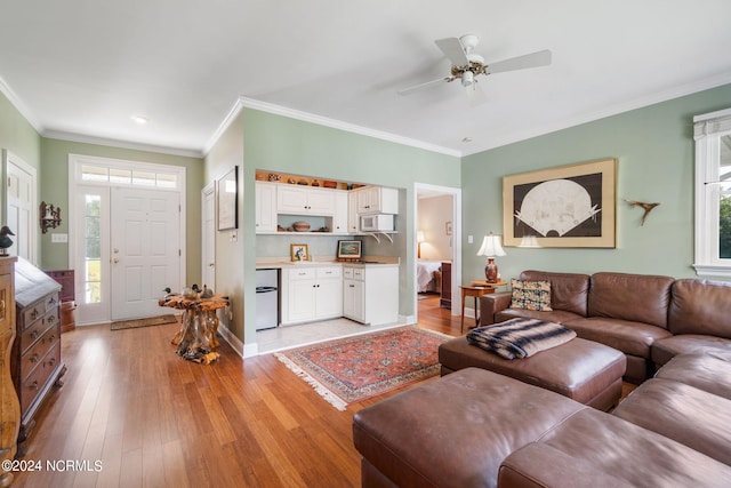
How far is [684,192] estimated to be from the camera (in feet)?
10.2

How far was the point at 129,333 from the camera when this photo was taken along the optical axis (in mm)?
4121

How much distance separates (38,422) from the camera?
211 centimetres

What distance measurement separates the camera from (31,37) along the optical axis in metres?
2.29

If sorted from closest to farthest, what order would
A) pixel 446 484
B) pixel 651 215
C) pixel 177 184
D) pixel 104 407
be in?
pixel 446 484
pixel 104 407
pixel 651 215
pixel 177 184

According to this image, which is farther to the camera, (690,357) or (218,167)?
(218,167)

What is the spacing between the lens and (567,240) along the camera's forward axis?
12.8ft

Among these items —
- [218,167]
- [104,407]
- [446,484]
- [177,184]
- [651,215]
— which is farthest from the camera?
[177,184]

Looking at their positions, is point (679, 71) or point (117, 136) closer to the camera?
point (679, 71)

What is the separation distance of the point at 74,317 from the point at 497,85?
585 centimetres

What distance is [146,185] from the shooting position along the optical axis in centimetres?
486

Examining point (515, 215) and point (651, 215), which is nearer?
point (651, 215)

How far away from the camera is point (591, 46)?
2410mm

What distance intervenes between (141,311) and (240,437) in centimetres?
386

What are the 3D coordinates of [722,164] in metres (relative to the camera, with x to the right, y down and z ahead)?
(3.21, -0.72, 2.92)

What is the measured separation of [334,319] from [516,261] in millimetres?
2710

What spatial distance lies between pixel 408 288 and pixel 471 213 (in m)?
1.57

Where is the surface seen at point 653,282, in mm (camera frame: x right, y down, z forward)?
(2737, 368, 3078)

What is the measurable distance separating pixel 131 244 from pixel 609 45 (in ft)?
19.4

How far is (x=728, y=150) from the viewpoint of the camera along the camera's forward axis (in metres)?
2.89

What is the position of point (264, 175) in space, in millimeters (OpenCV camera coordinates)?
(-1452, -984, 4660)

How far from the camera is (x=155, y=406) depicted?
2330mm

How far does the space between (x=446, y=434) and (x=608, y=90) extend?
357 centimetres
